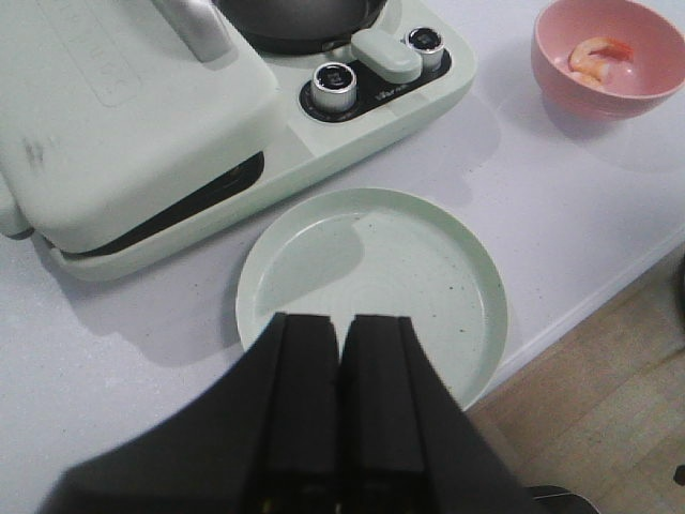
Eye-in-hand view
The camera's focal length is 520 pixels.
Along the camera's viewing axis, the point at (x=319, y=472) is 7.0 cm out.
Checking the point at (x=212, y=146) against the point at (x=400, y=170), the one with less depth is the point at (x=212, y=146).
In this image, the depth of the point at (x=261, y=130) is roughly 32.0 cm.
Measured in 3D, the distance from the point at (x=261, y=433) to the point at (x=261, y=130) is 26.6 cm.
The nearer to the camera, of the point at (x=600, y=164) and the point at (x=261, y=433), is the point at (x=261, y=433).
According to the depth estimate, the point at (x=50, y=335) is 35.2 cm from the camera.
